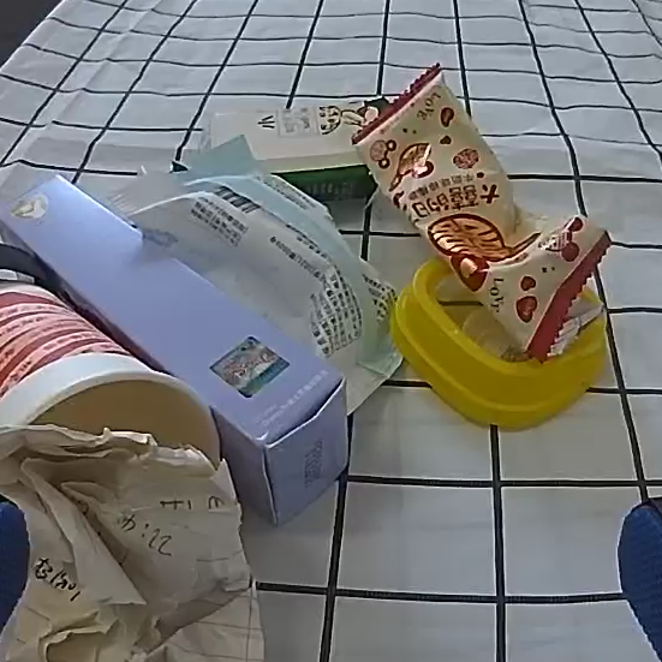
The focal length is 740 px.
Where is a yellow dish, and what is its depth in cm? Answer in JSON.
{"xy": [482, 357], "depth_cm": 22.7}
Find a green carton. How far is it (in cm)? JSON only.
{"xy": [290, 141], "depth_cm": 30.6}
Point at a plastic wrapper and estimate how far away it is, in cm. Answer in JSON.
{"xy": [290, 261], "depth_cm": 23.8}
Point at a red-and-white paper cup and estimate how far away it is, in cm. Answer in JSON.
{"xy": [37, 357], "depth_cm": 17.3}
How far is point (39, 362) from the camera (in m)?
0.17
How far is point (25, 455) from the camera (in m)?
0.15
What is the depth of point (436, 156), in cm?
27.0
